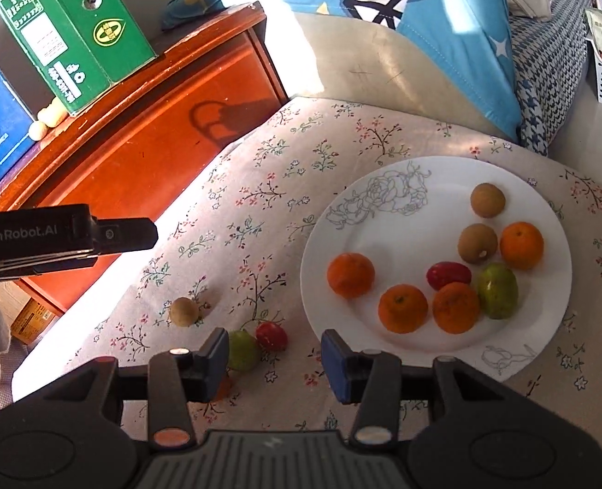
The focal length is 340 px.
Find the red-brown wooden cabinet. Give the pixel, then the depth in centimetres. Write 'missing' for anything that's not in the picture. (148, 131), 36.4 cm
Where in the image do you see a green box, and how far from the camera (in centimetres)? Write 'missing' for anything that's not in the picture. (69, 25), 23.3 cm
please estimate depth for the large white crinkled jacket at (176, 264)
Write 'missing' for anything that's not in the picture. missing
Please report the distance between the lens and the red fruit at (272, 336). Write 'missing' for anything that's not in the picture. 23.6 cm
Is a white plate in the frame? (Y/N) Y
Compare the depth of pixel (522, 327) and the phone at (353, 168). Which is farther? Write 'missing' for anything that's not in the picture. missing
